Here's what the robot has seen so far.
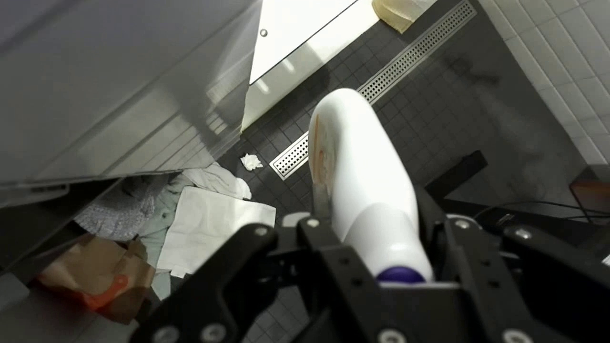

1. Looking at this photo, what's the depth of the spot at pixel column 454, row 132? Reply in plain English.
The distance from the camera to the spot at pixel column 454, row 132 is 1264 millimeters.
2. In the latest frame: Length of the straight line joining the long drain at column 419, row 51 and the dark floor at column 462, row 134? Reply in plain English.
The direct distance between the long drain at column 419, row 51 and the dark floor at column 462, row 134 works out to 336 millimeters.
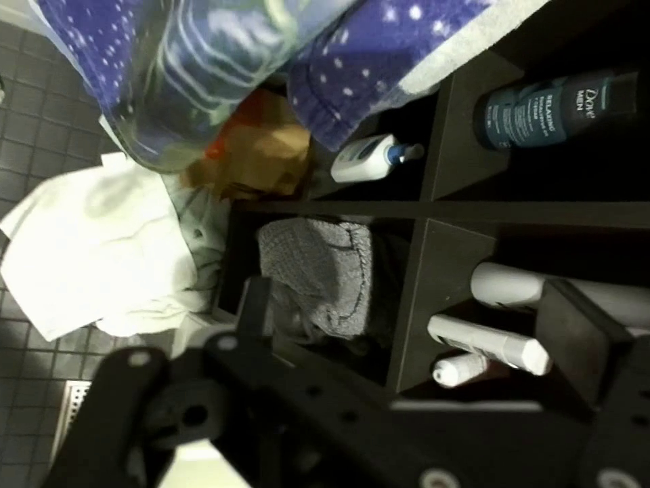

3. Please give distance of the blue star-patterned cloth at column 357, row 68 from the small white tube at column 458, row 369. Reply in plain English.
In the real scene, the blue star-patterned cloth at column 357, row 68 and the small white tube at column 458, row 369 are separated by 399 millimeters, point to point.
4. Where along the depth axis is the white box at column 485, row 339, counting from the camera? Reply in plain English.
Measured from the camera, the white box at column 485, row 339 is 493 millimeters away.
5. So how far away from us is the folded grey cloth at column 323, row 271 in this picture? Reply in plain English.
From where the picture was taken, the folded grey cloth at column 323, row 271 is about 712 millimeters away.
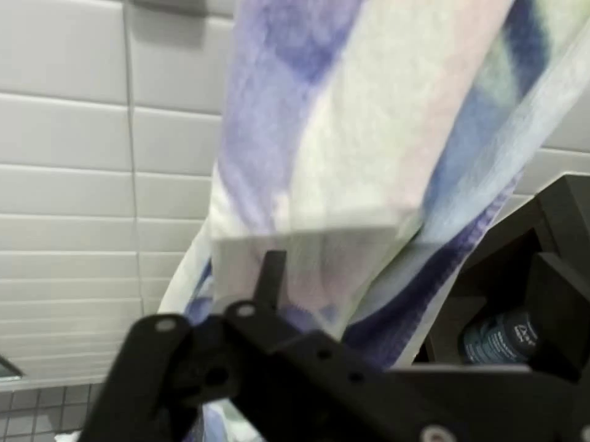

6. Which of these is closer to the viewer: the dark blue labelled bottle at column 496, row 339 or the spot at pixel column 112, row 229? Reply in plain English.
Measured from the camera, the closer of the dark blue labelled bottle at column 496, row 339 and the spot at pixel column 112, row 229 is the spot at pixel column 112, row 229.
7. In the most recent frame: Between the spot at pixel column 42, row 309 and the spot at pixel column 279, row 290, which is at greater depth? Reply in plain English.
As for the spot at pixel column 42, row 309 and the spot at pixel column 279, row 290, the farther away is the spot at pixel column 42, row 309.
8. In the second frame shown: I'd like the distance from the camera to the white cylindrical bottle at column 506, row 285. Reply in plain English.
The z-distance from the camera to the white cylindrical bottle at column 506, row 285 is 545 millimeters.
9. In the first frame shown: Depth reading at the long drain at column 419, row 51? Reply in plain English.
The scene depth at the long drain at column 419, row 51 is 1234 millimeters.
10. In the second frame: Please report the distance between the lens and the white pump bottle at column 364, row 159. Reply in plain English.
The photo places the white pump bottle at column 364, row 159 at a depth of 721 millimeters.
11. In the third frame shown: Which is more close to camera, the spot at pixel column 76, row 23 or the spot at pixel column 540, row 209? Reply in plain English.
Comparing the spot at pixel column 76, row 23 with the spot at pixel column 540, row 209, the nearer to the camera is the spot at pixel column 76, row 23.
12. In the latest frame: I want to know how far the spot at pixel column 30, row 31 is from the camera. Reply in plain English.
By my estimate, the spot at pixel column 30, row 31 is 244 millimeters from the camera.
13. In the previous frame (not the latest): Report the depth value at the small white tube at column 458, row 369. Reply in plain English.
The small white tube at column 458, row 369 sits 547 millimeters from the camera.
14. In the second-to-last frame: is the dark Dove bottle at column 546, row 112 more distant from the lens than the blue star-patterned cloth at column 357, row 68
yes
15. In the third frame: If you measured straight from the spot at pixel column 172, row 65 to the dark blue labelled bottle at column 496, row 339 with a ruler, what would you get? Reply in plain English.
The spot at pixel column 172, row 65 and the dark blue labelled bottle at column 496, row 339 sit about 507 millimeters from each other.
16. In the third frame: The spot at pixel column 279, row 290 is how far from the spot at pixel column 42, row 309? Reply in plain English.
The direct distance between the spot at pixel column 42, row 309 and the spot at pixel column 279, row 290 works out to 556 millimeters.
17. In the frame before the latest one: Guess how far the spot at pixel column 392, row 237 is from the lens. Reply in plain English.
The distance between the lens and the spot at pixel column 392, row 237 is 751 millimeters.
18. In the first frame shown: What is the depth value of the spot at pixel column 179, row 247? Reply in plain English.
The estimated depth of the spot at pixel column 179, row 247 from the camera is 1050 millimeters.
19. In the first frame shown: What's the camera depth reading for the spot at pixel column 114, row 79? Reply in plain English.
The z-distance from the camera to the spot at pixel column 114, row 79 is 132 millimeters.
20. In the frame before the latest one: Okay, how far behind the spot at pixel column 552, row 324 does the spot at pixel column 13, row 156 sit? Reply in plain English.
The camera's distance to the spot at pixel column 13, row 156 is greater than its distance to the spot at pixel column 552, row 324 by 750 millimeters.
